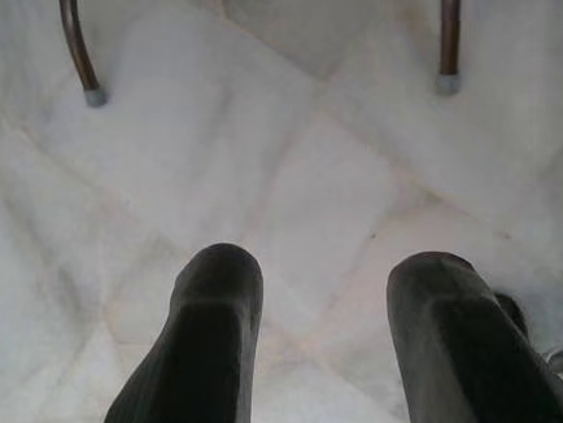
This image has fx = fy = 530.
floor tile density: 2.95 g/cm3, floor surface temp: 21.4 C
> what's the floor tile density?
2.95 g/cm3
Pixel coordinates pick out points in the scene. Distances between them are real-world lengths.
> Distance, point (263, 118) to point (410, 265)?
~55.7 centimeters
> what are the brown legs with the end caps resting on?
the floor
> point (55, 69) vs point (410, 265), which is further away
point (55, 69)
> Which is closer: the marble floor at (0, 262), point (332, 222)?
point (332, 222)
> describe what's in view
Two dark, rounded gripper fingers point down at a pale marble-like tiled floor, with two thin brown legs with grey tips at the top of the frame.
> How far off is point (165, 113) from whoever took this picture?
~67.2 centimeters
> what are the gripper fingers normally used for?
They're used to grasp and hold objects.
